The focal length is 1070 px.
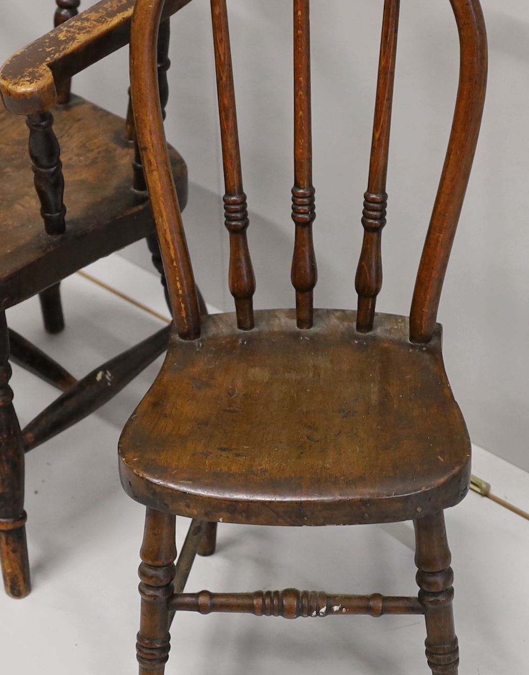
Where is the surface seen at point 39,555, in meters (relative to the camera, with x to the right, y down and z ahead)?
(-0.34, 0.33, 1.61)

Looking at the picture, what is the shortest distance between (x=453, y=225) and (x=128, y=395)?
2.74 ft

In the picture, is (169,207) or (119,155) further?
(119,155)

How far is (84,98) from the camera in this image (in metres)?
1.93

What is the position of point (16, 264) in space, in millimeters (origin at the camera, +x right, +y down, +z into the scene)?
(-308, -91, 1319)

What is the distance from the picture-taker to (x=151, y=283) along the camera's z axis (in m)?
2.18

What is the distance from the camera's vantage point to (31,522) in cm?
166

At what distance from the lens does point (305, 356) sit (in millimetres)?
1301

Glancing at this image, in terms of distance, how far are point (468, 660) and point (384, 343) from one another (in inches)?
18.6

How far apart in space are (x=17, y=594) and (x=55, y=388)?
0.46 meters

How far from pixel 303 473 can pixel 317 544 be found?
552 millimetres

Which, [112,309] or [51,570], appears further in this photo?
[112,309]

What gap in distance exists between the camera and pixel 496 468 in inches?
68.9

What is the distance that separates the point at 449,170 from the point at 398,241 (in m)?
0.47

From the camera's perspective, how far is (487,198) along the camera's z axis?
154 cm

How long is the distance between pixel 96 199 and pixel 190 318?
25 cm

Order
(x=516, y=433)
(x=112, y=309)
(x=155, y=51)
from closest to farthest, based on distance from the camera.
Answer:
(x=155, y=51)
(x=516, y=433)
(x=112, y=309)

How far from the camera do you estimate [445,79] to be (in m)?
1.49

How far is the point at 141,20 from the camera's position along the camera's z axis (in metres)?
1.19

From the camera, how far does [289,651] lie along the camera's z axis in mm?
1474

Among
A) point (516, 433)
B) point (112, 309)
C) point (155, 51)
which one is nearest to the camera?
point (155, 51)

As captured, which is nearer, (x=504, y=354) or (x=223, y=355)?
(x=223, y=355)

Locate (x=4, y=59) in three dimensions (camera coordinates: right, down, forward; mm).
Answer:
(-541, -581, 2215)
